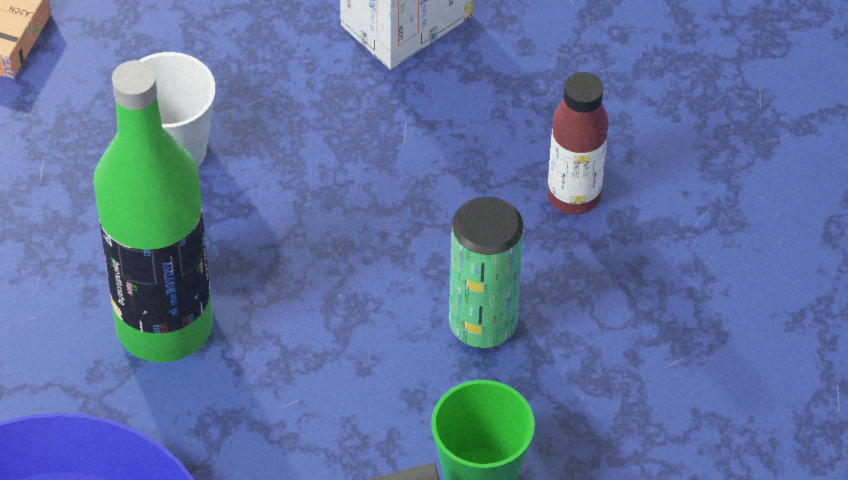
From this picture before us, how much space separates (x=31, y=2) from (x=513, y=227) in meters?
0.509

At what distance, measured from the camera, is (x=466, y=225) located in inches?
78.09

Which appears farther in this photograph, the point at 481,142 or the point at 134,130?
the point at 481,142

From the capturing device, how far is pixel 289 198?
216.3 centimetres

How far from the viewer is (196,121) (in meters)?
2.114

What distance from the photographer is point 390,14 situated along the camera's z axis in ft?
7.166

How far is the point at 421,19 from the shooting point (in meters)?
2.223

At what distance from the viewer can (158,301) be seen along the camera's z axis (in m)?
2.003

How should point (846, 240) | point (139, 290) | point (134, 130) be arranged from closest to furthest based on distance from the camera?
point (134, 130), point (139, 290), point (846, 240)

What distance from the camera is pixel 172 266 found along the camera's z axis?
1972mm

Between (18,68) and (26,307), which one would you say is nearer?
(26,307)

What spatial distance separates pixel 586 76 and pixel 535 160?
0.142m

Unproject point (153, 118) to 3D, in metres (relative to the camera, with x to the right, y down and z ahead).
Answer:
(-0.189, -0.085, 1.870)

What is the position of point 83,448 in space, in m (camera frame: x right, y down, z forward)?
(-0.254, 0.155, 1.998)

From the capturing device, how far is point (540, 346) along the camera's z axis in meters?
2.082

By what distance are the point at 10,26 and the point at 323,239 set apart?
0.329m

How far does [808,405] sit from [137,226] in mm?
534
